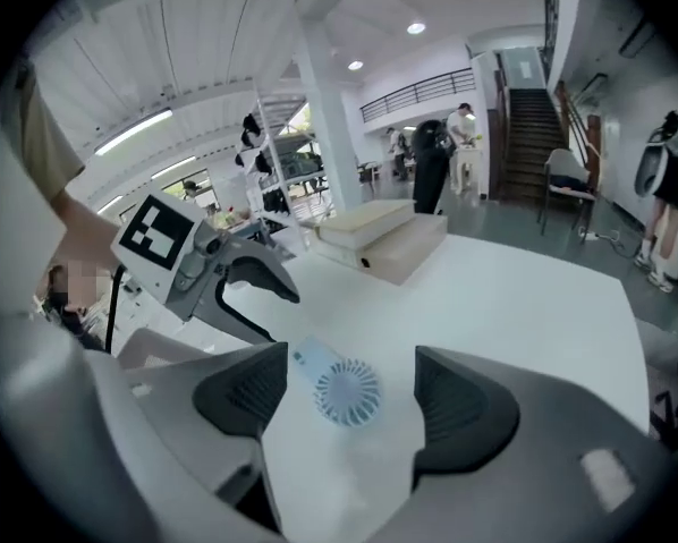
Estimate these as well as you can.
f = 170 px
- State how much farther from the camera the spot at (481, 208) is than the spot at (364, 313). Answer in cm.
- 150.4 centimeters.
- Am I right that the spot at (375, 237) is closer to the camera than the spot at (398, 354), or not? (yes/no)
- No.
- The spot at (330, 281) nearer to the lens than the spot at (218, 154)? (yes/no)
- Yes.
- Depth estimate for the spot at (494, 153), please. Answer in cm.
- 152.2 centimeters.
